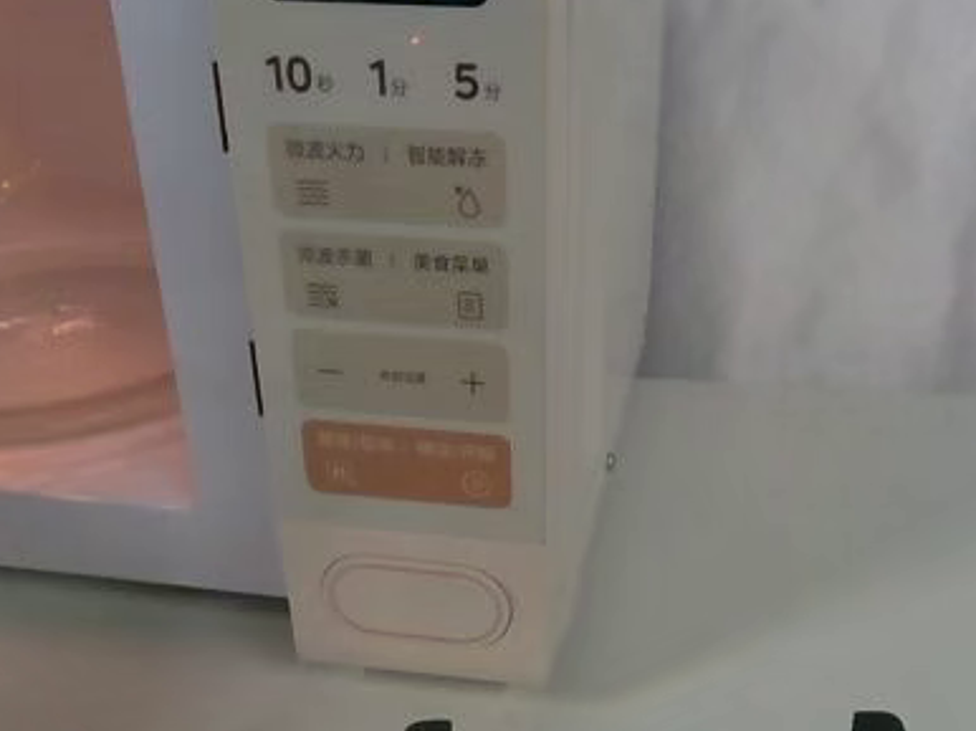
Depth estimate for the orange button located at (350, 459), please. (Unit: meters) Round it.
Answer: Depth: 0.27 m.
